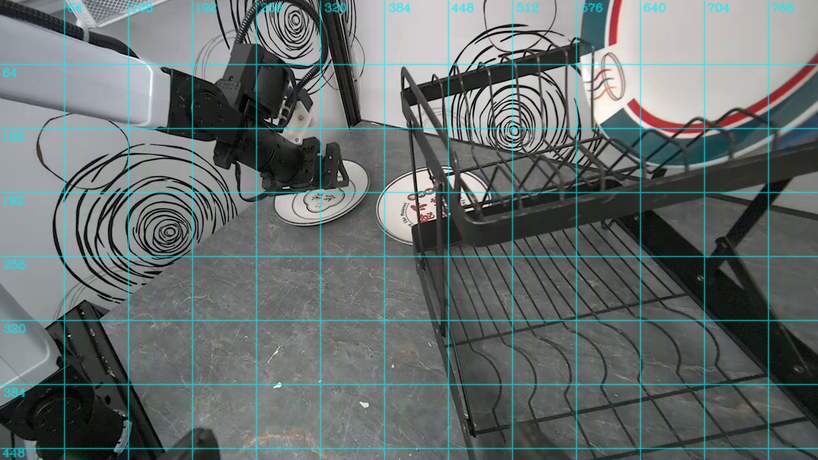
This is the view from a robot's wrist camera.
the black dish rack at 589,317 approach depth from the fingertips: 0.235 m
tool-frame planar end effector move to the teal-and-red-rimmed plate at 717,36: right: 0.246 m, then up: 0.110 m
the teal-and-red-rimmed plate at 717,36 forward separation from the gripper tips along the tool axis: 0.199 m
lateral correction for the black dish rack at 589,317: right
